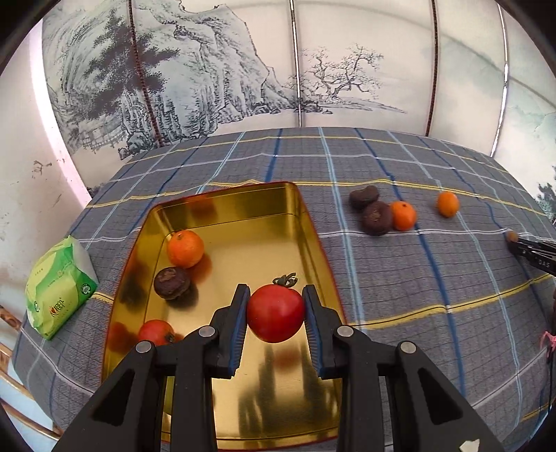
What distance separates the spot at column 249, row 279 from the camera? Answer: 20.7 cm
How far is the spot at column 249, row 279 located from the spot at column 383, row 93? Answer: 71.7 cm
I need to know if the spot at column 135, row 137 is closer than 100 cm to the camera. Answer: yep
